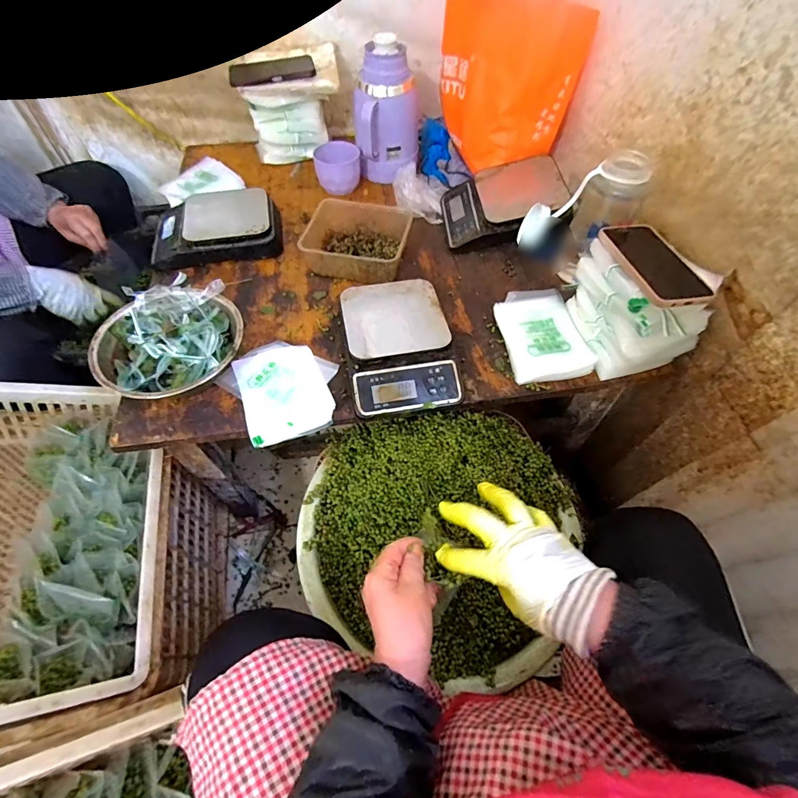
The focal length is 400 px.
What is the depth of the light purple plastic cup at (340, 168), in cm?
83.8
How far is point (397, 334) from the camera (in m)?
0.565
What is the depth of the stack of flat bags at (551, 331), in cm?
61.5
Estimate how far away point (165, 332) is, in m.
0.527
